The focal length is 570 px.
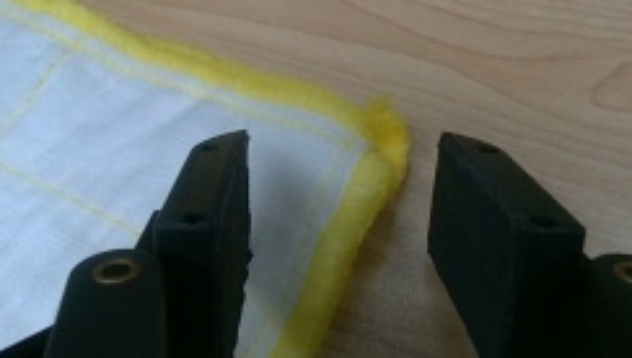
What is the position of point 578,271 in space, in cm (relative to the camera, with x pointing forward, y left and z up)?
(7.1, -3.2, -1.1)

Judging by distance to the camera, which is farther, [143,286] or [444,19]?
[444,19]

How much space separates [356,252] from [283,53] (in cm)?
5.9

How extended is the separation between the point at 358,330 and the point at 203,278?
0.161ft

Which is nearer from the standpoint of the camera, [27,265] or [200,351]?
[200,351]

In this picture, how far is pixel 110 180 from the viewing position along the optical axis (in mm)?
109

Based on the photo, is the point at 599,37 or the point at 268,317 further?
the point at 599,37

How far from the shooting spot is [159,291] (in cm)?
6.5

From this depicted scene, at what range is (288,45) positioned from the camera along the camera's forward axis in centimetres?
14.7

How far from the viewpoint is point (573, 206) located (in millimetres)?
120

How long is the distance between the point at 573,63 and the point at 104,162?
0.358 ft

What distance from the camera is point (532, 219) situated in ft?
0.236

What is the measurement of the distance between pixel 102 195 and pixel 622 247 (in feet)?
0.336

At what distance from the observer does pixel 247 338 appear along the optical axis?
0.107 meters

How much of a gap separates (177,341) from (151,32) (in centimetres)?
10.4

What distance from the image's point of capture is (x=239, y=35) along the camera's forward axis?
0.150 m

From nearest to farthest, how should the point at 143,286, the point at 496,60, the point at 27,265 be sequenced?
the point at 143,286 → the point at 27,265 → the point at 496,60

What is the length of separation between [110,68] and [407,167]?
0.076 m

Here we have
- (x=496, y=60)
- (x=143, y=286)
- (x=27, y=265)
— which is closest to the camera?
(x=143, y=286)

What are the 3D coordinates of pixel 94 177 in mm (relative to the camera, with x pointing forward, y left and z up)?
(110, 44, 0)

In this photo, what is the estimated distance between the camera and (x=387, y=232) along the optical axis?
0.117 metres

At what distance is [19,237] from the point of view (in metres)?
0.118

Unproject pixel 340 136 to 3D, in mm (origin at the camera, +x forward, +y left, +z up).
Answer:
(109, -5, 8)
